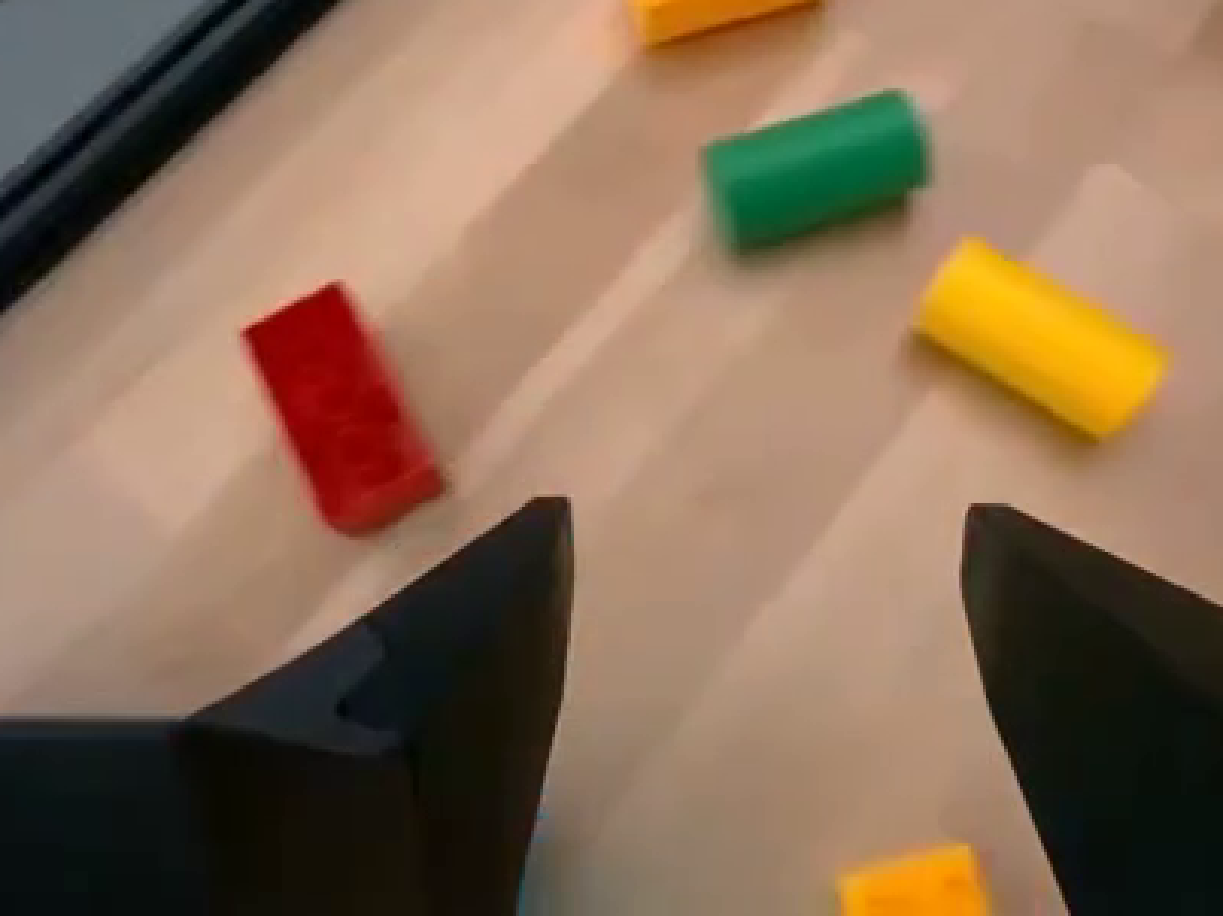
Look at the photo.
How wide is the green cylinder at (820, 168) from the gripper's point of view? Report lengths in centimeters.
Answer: ~3.2cm.
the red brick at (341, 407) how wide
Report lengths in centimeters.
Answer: ~3.2cm.
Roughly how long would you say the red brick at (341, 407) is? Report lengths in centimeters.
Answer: ~6.8cm.
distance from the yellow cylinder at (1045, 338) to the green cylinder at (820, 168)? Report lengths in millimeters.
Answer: ~77mm.
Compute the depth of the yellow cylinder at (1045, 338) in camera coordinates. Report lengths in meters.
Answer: ~0.255m.
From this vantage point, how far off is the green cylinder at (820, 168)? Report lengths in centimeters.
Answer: ~27.8cm.
